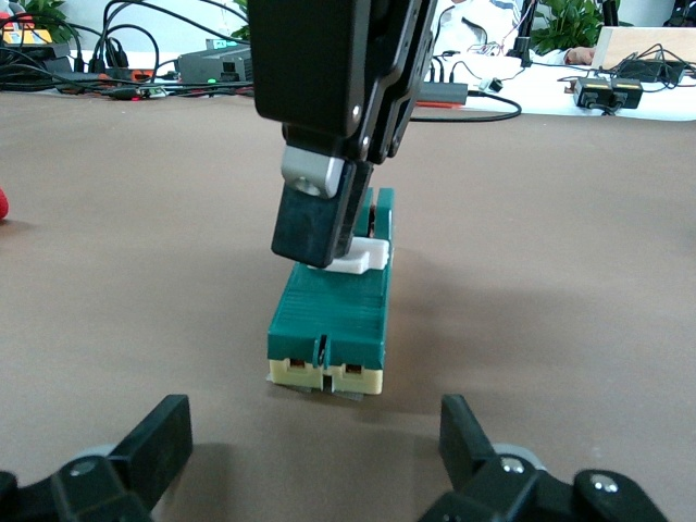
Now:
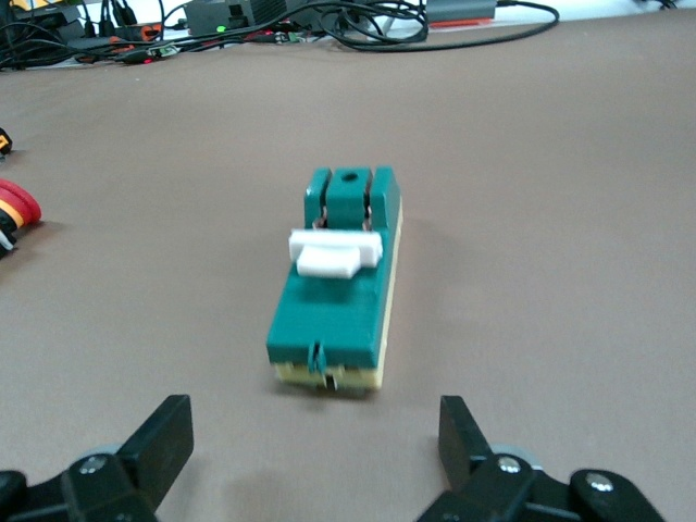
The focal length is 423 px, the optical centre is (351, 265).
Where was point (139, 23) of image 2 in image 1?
[131, 67]
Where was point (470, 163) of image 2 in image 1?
[453, 209]
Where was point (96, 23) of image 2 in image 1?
[86, 62]
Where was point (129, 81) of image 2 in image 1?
[115, 112]
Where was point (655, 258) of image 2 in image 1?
[628, 296]
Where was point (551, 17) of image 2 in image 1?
[515, 109]
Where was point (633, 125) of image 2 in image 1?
[594, 193]
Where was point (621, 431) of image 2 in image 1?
[621, 441]
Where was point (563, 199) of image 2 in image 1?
[541, 244]
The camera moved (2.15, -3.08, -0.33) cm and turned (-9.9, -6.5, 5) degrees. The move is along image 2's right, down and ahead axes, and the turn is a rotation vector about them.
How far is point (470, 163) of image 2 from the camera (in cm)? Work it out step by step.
In image 1: (453, 209)
Lens distortion: small
With the camera's turn undone = (453, 209) rotated by (9.9, 6.5, -5) degrees = (502, 117)
Parallax in y = 117 − 163 = -46 px
Pixels from centre = 117 − 265 = -148 px
Depth = (focal length × move down − pixels from centre × move ahead) ÷ parallax = (423 × (-3.08) − (-148) × (-0.33)) ÷ (-46) = (-1302.84 − 48.84) ÷ (-46) = -1351.68 ÷ (-46) = 29.4 cm
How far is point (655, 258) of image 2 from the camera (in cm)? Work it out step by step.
In image 1: (628, 296)
Lens distortion: small
With the camera's turn undone = (628, 296) rotated by (9.9, 6.5, -5) degrees = (703, 193)
Parallax in y = 193 − 258 = -65 px
Pixels from centre = 193 − 265 = -72 px
Depth = (focal length × move down − pixels from centre × move ahead) ÷ parallax = (423 × (-3.08) − (-72) × (-0.33)) ÷ (-65) = (-1302.84 − 23.76) ÷ (-65) = -1326.6 ÷ (-65) = 20.4 cm
